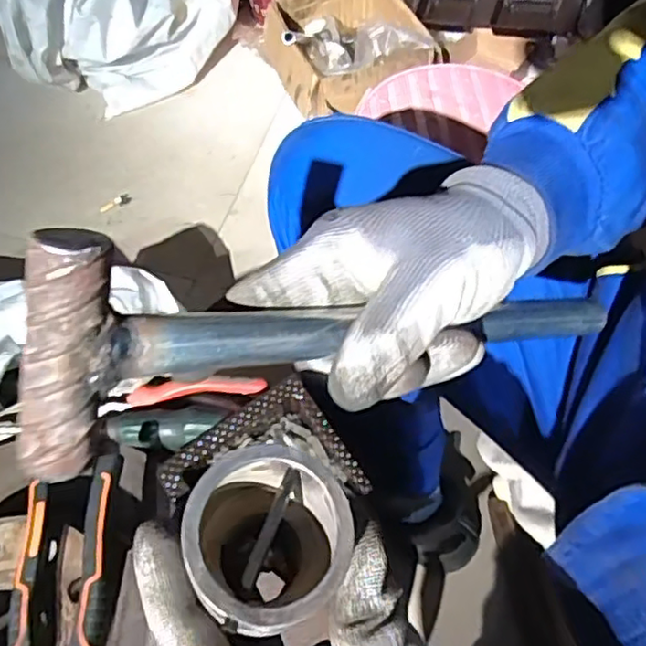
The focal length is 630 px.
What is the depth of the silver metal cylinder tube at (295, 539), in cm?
19.4
